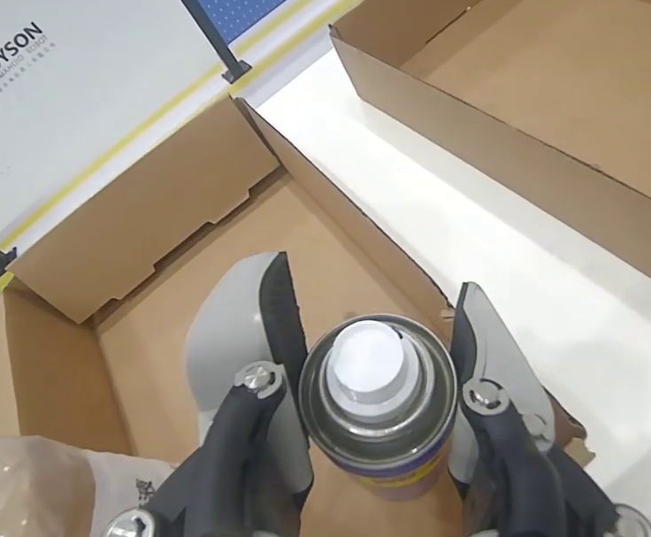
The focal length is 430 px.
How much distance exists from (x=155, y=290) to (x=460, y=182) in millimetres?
250

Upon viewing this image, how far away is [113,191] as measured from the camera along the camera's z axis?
0.322m

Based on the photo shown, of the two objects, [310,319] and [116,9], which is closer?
[310,319]

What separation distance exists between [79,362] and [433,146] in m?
0.303

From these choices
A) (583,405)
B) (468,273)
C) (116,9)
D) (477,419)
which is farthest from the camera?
(116,9)

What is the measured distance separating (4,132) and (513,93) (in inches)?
89.85

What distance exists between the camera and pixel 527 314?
0.732 ft

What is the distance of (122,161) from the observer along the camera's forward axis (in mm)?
2161

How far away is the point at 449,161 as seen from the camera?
0.299 m

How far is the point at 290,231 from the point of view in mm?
324

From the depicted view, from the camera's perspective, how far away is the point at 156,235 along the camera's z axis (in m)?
0.344

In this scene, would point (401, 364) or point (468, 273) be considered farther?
point (468, 273)

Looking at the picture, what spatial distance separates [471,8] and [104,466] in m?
0.427

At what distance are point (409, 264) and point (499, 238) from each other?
8.7cm

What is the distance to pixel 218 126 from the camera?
327 millimetres

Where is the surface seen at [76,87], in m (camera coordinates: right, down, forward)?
(-1.095, -0.798, 1.983)

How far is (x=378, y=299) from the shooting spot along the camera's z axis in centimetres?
26.5

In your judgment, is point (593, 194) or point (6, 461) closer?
point (6, 461)

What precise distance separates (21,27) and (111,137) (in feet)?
1.794

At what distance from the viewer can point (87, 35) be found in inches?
74.44

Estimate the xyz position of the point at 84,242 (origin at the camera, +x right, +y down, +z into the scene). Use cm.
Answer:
(-17.6, -1.9, 32.8)

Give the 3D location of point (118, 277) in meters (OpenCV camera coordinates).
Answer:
(-0.160, 0.007, 0.346)

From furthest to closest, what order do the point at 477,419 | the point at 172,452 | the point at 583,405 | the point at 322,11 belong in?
1. the point at 322,11
2. the point at 172,452
3. the point at 583,405
4. the point at 477,419
